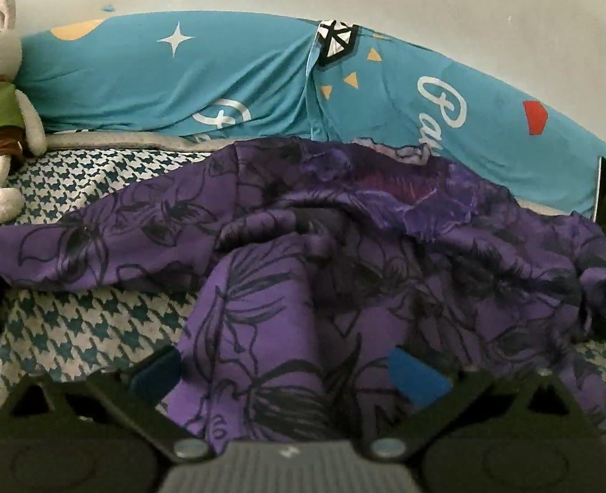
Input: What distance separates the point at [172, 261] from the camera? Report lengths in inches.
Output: 8.4 inches
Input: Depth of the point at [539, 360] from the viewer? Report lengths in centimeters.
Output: 20.9 centimeters
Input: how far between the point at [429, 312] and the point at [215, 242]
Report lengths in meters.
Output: 0.160 meters
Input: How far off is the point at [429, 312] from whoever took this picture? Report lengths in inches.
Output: 8.9 inches
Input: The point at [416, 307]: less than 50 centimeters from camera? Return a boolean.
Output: True
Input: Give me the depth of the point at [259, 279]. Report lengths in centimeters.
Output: 17.0 centimeters
